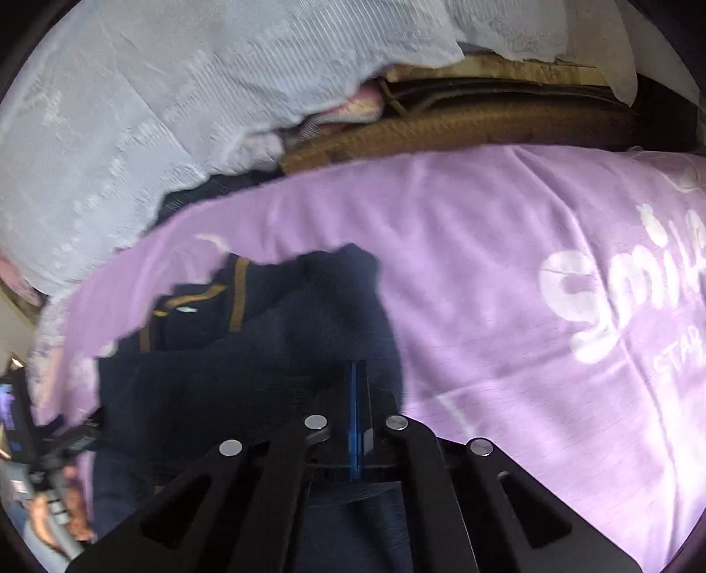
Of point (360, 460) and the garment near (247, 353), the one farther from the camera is the garment near (247, 353).
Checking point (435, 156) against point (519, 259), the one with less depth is point (519, 259).
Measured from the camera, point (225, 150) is 35.6 cm away.
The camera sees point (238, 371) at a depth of 15.4 cm.
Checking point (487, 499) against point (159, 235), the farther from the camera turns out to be point (159, 235).
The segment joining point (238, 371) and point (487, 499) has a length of 15.0 cm.
